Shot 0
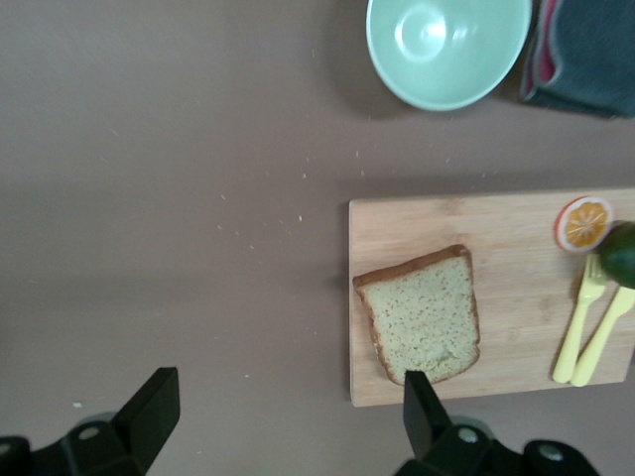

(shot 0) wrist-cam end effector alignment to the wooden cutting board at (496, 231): right 19 centimeters and up 4 centimeters
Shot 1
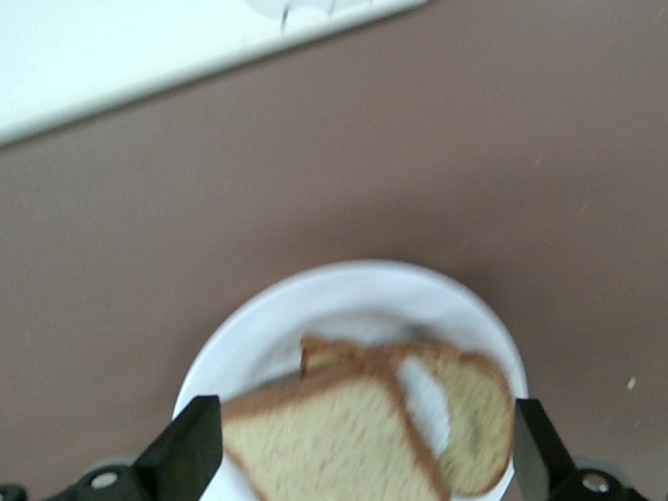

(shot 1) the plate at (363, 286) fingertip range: 15 centimeters
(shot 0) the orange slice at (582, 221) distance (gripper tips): 35 centimeters
